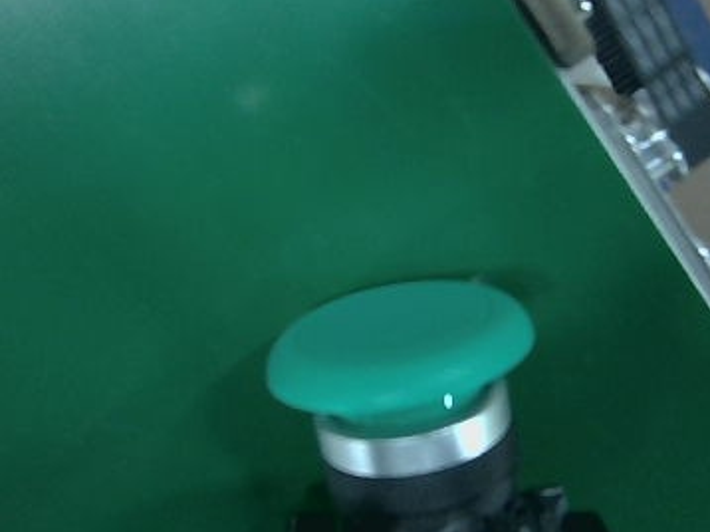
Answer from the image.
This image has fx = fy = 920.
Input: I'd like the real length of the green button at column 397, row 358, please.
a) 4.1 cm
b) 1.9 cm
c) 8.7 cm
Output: a) 4.1 cm
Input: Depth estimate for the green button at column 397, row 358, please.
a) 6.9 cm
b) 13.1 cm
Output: b) 13.1 cm
